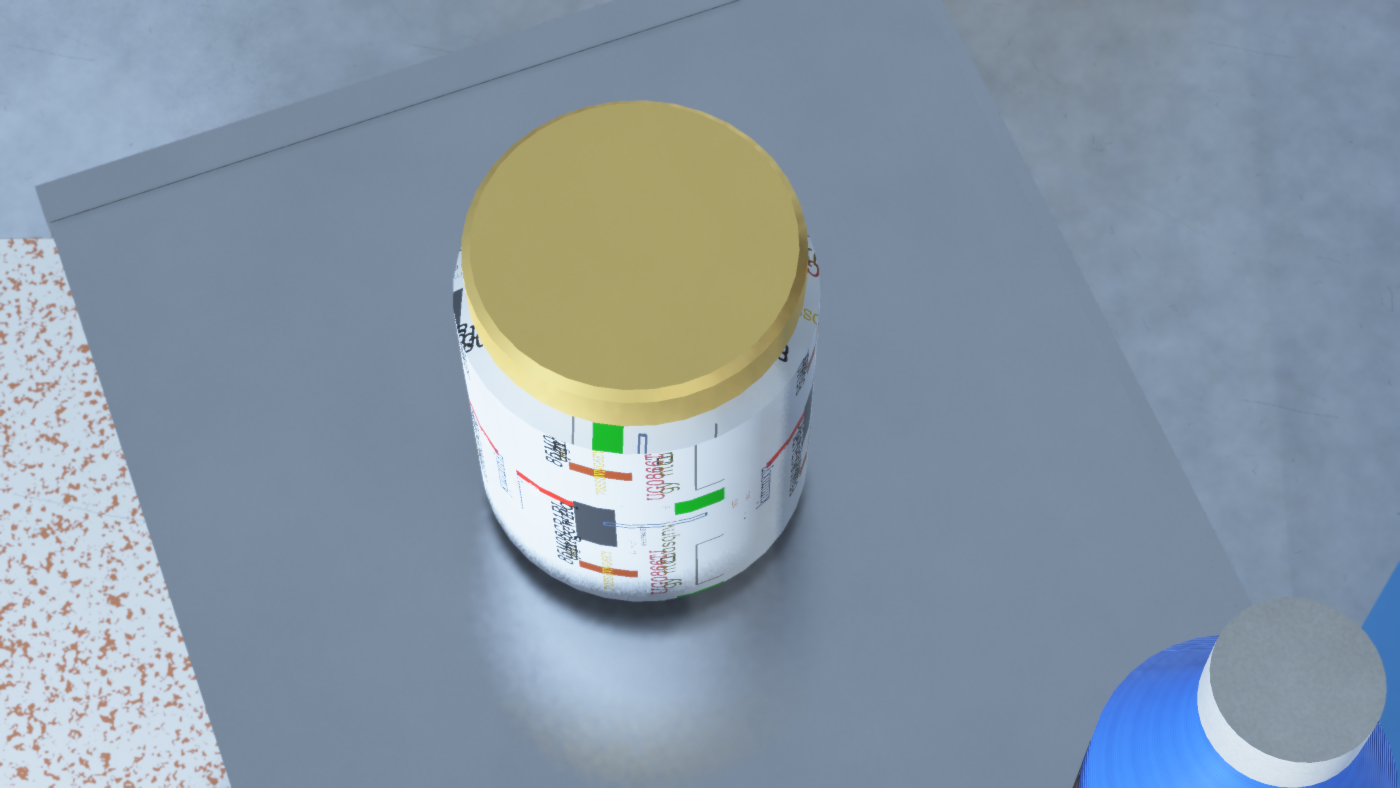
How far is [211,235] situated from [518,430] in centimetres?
15.2

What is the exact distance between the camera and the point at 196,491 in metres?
0.671

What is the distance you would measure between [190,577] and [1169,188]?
1.911 meters

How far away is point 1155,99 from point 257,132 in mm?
1891

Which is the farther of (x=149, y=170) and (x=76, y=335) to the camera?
(x=76, y=335)

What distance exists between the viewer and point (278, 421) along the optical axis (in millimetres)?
680

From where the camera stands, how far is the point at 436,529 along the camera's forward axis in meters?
0.666

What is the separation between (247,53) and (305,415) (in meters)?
1.919

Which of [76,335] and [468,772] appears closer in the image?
[468,772]

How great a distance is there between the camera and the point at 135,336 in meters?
0.690

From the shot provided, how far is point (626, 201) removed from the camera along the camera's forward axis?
582 mm

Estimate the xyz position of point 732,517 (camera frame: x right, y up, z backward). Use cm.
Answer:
(0.7, -2.8, -62.2)

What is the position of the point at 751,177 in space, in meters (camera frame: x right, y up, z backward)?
(0.011, 0.046, -0.585)

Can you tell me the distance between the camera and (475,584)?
2.165ft

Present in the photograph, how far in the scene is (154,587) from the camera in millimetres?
1406

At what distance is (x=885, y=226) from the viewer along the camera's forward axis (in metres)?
0.704

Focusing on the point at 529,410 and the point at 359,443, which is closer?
the point at 529,410
